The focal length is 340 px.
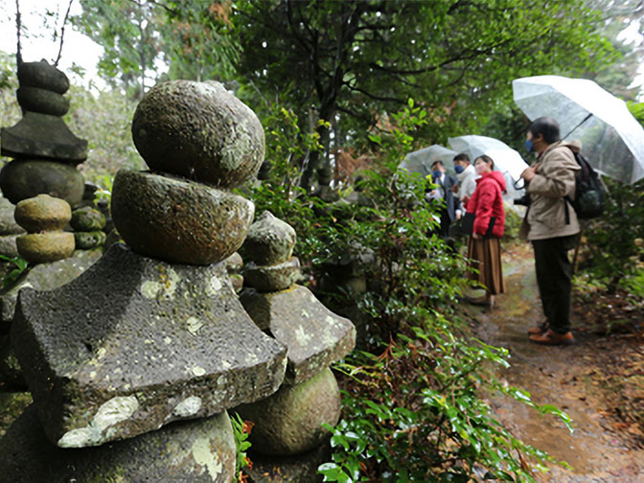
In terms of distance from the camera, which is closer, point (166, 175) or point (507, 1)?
point (166, 175)

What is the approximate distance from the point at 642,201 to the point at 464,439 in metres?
4.68

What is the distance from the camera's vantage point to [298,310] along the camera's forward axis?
147 cm

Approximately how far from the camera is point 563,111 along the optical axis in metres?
3.99

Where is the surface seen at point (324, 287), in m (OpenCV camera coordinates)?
(0.02, 0.42, 3.02)

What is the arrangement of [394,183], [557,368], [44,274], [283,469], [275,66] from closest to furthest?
[283,469] < [44,274] < [394,183] < [557,368] < [275,66]

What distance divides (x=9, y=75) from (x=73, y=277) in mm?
4029

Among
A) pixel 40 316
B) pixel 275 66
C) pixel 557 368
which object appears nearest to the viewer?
pixel 40 316

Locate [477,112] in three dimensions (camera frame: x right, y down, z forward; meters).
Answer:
(3.01, -2.49, 6.52)

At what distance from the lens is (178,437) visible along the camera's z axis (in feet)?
2.99

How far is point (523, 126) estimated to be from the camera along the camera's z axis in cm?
1093

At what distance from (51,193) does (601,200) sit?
15.3ft

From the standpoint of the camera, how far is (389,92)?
7.07 meters

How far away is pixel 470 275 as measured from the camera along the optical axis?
4.70 metres

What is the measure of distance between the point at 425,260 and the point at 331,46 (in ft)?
16.6

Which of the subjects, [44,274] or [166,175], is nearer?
[166,175]

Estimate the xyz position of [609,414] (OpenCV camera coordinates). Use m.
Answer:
(2.20, 1.33, 2.58)

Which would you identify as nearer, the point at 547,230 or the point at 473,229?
the point at 547,230

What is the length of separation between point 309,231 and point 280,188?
41 cm

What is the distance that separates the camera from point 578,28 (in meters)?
5.33

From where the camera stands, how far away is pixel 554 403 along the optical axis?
2.68 metres

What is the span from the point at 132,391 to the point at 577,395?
343cm

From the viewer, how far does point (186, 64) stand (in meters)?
4.41
